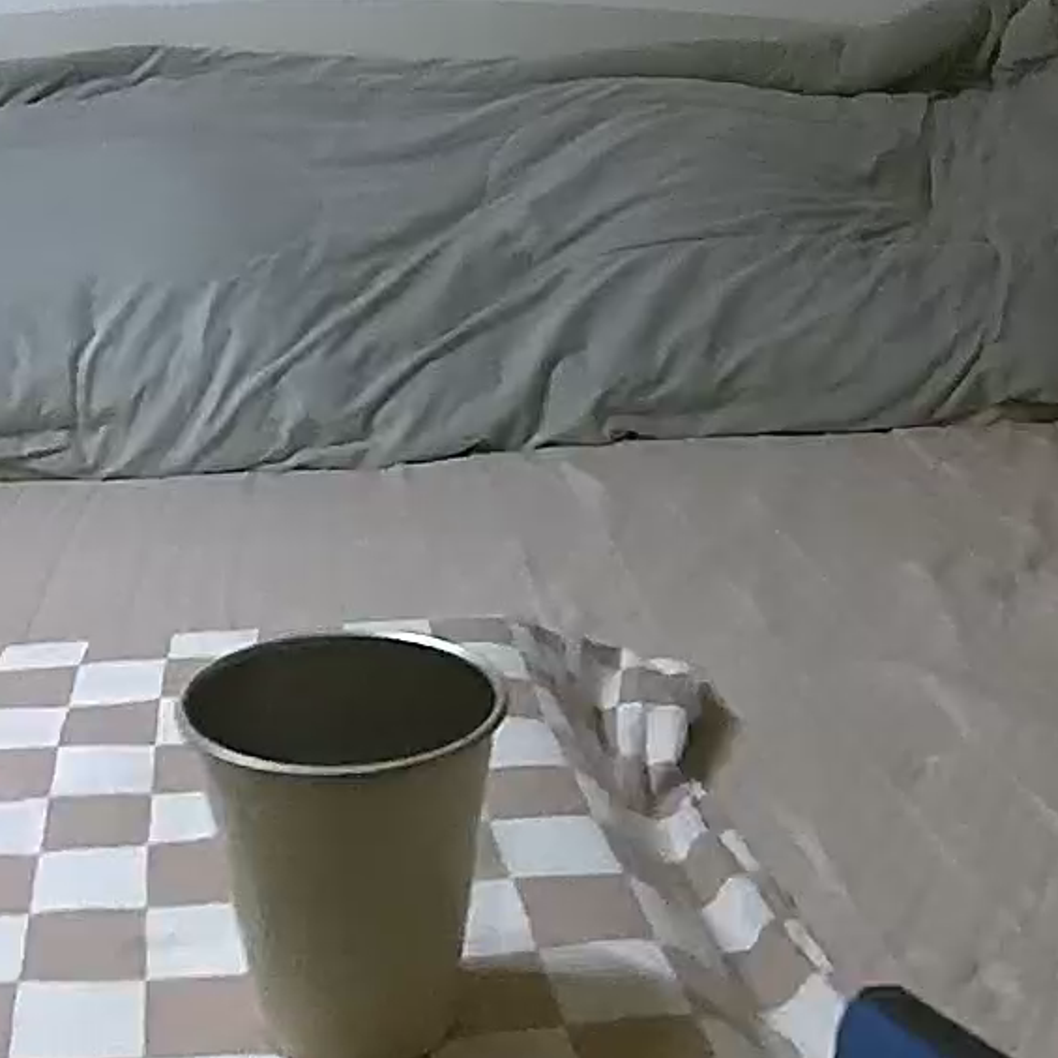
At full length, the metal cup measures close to 4.6 inches.
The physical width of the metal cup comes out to 2.6 inches.
